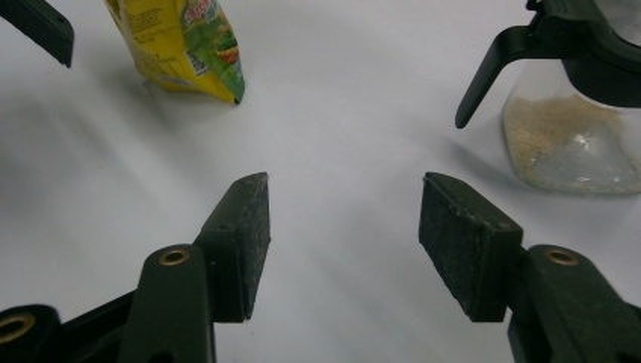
[INFO] sensor-to-jar @ 567,136 distance: 19.6 cm.
[INFO] the surface at 153,126 z-depth: 24.3 cm.
[INFO] distance from camera to the pouch @ 188,46: 20.7 cm.
